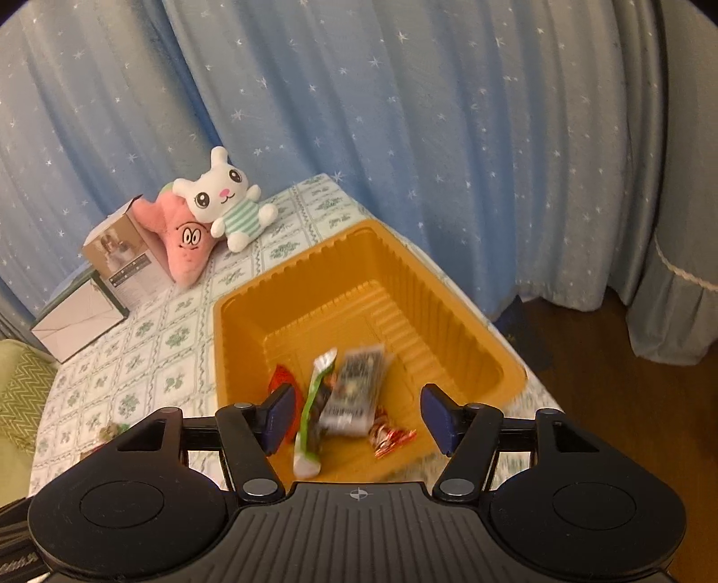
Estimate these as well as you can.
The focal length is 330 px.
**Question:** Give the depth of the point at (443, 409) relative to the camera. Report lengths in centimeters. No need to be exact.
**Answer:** About 10 cm from the camera.

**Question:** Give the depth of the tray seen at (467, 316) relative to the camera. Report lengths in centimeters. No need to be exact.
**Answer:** About 24 cm from the camera.

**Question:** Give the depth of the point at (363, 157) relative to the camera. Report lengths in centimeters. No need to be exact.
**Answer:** About 78 cm from the camera.

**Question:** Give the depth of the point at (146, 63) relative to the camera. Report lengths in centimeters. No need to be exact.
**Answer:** About 47 cm from the camera.

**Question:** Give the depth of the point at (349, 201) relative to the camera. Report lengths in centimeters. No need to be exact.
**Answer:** About 58 cm from the camera.

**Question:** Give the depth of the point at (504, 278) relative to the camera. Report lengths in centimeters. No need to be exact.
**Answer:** About 111 cm from the camera.

